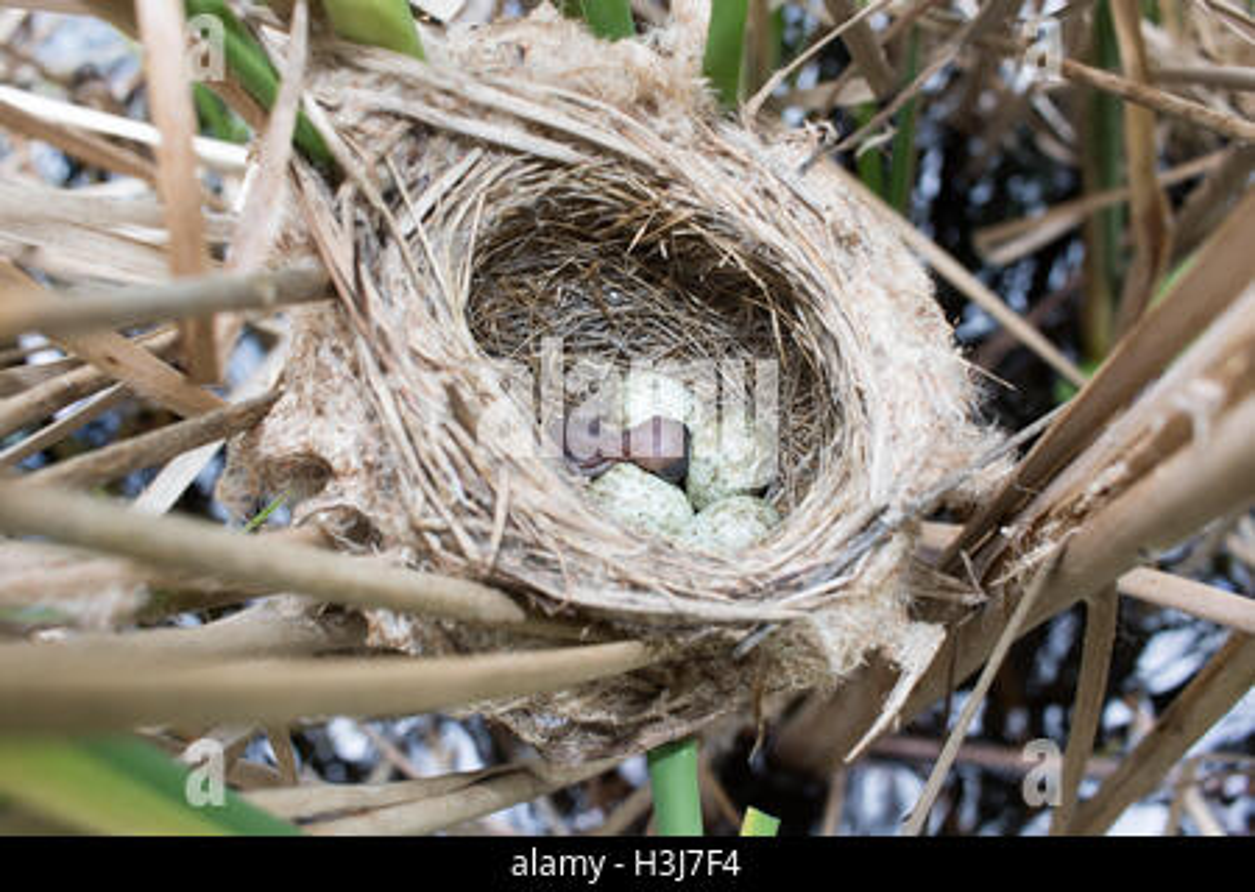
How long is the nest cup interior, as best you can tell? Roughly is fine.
It's 0.07 m long.
